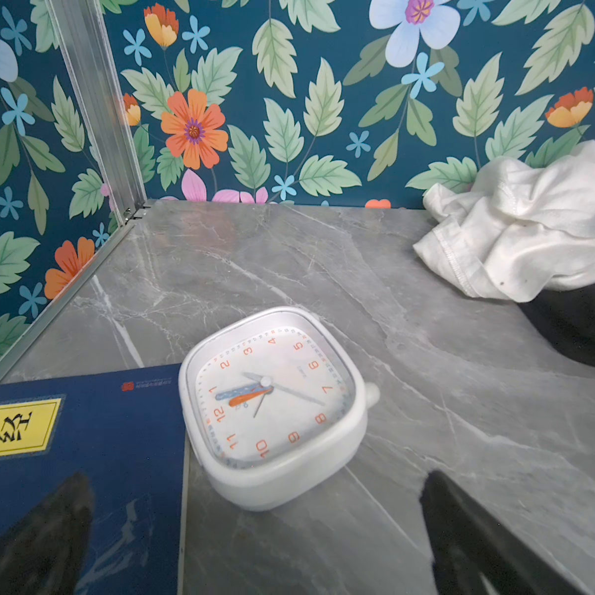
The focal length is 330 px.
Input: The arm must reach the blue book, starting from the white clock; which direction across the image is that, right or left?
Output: left
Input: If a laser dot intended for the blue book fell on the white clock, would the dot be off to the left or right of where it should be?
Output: right
